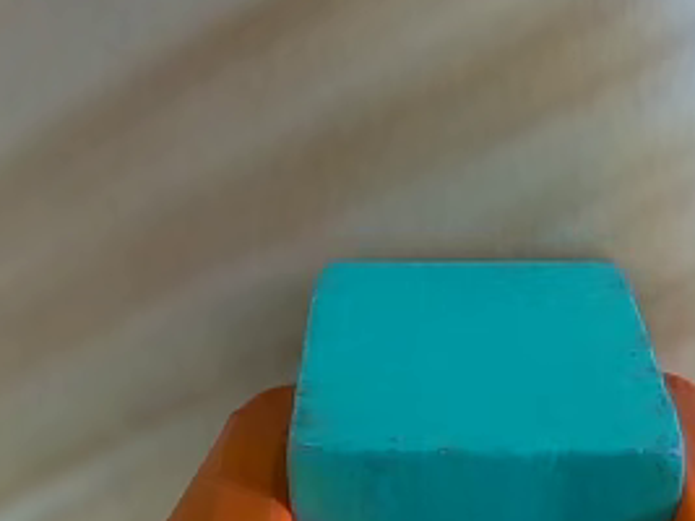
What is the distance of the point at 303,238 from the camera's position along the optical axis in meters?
0.14

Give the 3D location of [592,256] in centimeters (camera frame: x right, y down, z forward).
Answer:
(3.3, 0.0, 13.8)

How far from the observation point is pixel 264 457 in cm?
11.9

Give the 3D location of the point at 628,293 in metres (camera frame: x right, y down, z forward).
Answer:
(0.035, 0.004, 0.127)

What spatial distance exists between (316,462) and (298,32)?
5.3cm

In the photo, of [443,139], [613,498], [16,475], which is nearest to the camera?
[613,498]

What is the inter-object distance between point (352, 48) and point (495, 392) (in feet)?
0.15

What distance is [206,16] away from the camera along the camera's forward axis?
12.8cm

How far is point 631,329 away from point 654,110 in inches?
1.10

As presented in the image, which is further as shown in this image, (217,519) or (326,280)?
(326,280)

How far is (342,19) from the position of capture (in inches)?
4.97

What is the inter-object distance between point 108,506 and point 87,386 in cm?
2.5

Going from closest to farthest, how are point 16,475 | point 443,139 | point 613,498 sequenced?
1. point 613,498
2. point 443,139
3. point 16,475

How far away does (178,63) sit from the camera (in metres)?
0.13

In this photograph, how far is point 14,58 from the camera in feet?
0.44

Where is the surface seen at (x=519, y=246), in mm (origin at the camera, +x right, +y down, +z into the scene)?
(23, -2, 139)

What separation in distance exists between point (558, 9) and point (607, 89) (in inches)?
0.47

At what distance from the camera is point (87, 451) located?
0.17m

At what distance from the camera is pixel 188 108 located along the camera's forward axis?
0.13 m

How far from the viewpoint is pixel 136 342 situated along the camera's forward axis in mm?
154

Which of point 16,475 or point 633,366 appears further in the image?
point 16,475

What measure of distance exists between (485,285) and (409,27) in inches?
1.30
